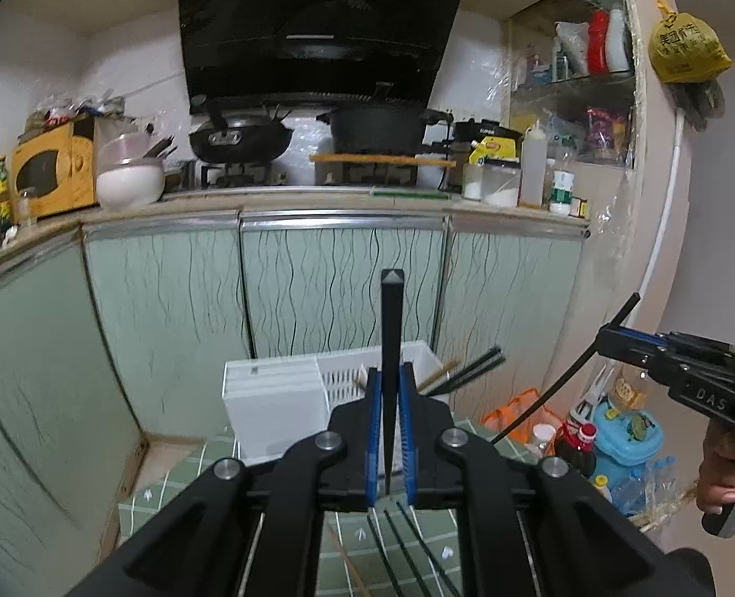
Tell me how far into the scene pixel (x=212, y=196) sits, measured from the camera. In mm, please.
634 mm.

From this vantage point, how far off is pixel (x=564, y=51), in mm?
695 mm.

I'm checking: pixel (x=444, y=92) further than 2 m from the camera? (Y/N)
N.

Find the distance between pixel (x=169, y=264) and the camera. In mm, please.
629 mm.

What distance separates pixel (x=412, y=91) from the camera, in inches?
38.3 in.

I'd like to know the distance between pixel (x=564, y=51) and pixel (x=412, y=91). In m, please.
0.584 m.

